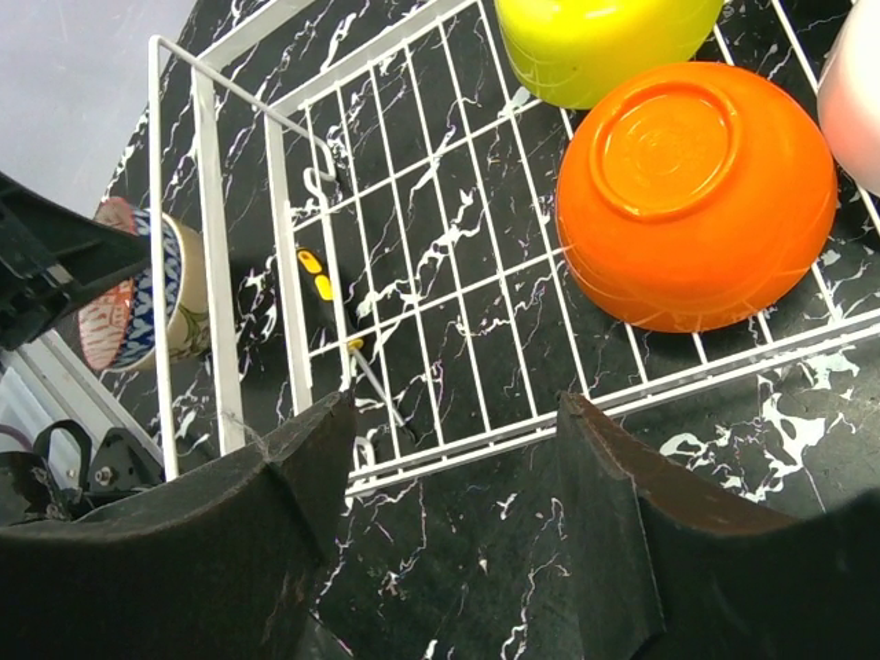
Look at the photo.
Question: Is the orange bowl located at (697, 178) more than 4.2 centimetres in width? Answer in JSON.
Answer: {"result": true}

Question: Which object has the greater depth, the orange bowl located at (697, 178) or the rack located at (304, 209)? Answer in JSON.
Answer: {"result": "rack"}

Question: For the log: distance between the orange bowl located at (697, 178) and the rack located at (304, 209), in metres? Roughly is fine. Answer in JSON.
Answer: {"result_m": 0.31}

